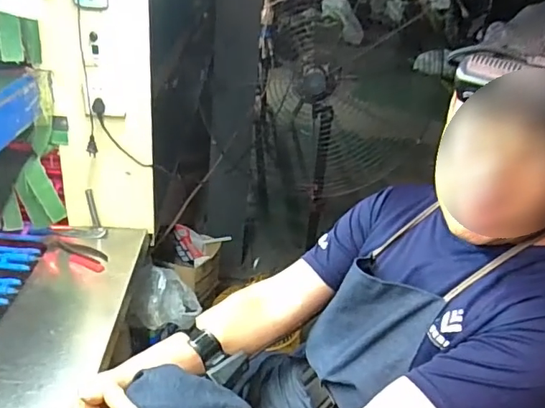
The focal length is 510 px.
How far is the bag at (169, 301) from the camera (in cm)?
163.1
